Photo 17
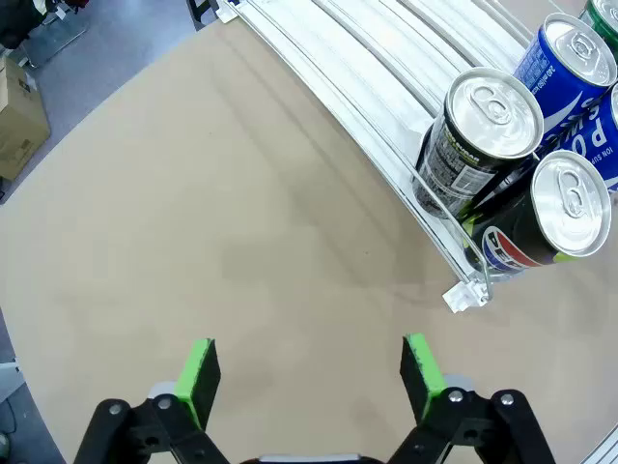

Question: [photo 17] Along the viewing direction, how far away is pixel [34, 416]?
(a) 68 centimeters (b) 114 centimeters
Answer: b

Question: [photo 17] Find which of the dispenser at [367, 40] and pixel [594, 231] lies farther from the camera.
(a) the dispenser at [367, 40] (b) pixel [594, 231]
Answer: a

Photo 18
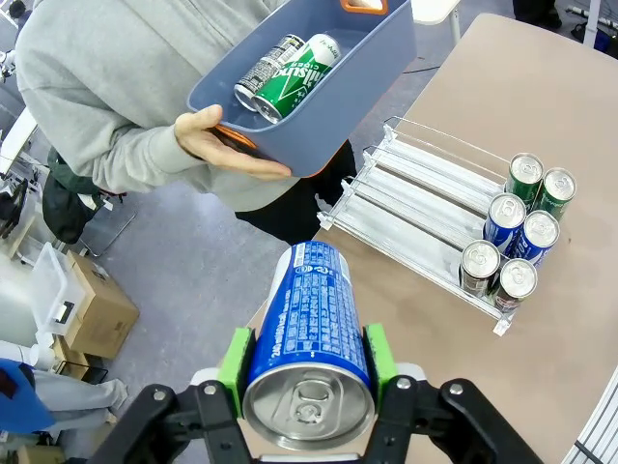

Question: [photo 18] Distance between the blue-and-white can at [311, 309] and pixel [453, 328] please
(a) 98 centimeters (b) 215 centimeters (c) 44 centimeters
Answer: c

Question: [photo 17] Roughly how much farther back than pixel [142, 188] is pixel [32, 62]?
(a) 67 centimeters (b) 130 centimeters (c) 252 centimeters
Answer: b

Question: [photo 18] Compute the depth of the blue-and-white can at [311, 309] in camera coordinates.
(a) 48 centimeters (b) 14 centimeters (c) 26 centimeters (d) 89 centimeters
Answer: b

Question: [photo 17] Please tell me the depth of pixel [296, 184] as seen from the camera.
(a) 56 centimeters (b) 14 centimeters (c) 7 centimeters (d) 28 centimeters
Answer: d

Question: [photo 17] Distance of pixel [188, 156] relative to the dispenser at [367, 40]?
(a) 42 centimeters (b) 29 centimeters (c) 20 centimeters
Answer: c

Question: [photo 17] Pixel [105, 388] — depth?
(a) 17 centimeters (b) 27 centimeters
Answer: b

